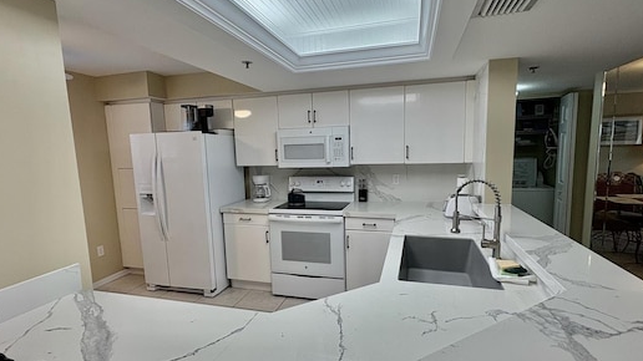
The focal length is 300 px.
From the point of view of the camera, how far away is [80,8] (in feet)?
4.75

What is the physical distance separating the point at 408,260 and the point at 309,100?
196cm

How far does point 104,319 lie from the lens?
42.3 inches

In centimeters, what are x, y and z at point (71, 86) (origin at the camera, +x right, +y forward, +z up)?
(-255, 315, 96)

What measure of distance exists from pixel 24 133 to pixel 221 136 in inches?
78.5

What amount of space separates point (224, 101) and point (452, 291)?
308 cm

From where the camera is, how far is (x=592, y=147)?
3260 millimetres

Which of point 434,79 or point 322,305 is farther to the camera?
point 434,79

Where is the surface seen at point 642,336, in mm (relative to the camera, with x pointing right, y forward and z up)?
(755, 701, -368)

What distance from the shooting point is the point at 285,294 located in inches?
122

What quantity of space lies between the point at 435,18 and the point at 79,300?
2025mm

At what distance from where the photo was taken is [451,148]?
2.95 metres

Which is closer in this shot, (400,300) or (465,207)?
(400,300)

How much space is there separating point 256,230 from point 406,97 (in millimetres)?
2038

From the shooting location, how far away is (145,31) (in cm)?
167

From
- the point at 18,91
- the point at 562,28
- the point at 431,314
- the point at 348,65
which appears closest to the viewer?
the point at 431,314

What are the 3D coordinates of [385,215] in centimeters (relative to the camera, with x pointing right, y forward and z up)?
(59, 276, -33)

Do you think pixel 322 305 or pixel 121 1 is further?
pixel 121 1

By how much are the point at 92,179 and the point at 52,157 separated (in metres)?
2.37

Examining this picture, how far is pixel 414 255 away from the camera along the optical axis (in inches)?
80.8

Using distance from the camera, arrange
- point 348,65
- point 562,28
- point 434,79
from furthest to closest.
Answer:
point 434,79 > point 348,65 > point 562,28

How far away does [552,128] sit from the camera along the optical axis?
438cm

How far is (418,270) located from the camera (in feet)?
6.69
